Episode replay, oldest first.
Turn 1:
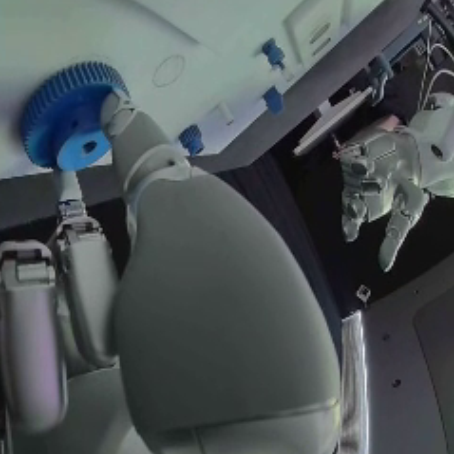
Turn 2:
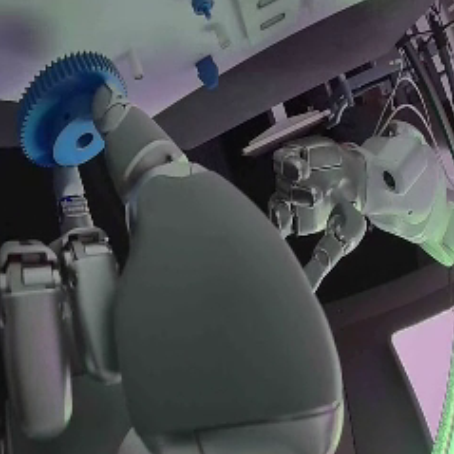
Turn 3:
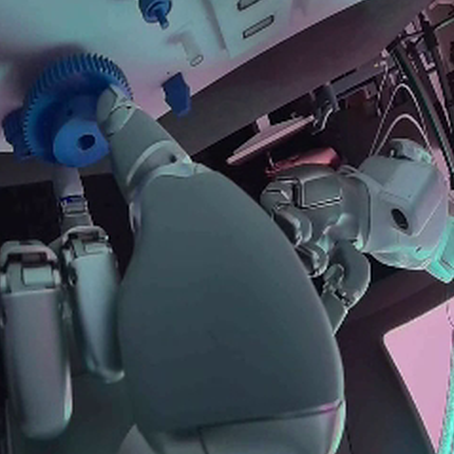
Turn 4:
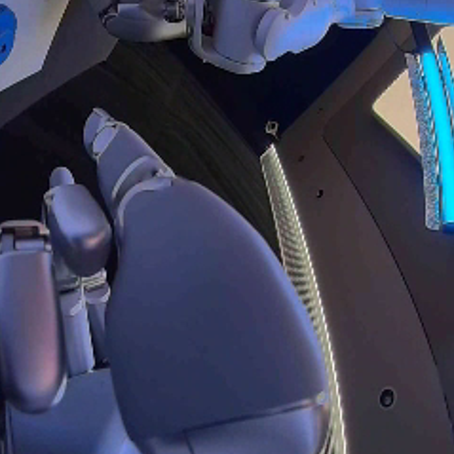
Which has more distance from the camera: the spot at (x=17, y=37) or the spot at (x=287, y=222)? the spot at (x=287, y=222)
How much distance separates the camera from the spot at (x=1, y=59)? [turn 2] 9.2 cm
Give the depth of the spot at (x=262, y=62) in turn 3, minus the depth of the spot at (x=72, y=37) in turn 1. 18.4 cm
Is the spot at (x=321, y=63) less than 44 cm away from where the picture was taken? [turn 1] yes
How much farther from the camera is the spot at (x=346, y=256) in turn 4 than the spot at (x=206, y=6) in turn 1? 172.3 cm
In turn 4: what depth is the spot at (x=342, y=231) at 194.4 cm
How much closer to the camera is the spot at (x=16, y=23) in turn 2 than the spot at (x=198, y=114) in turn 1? 14.6 cm
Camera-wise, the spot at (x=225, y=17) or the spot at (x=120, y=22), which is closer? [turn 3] the spot at (x=120, y=22)
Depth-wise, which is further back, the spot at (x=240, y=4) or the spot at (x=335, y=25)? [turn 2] the spot at (x=335, y=25)
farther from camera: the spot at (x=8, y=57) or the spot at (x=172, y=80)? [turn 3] the spot at (x=172, y=80)
